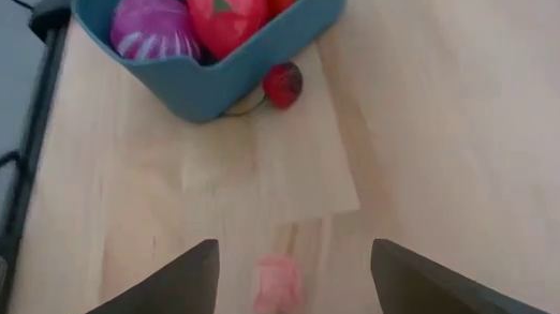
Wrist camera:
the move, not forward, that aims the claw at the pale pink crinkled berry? 0.006 meters to the left, then 0.032 meters down.
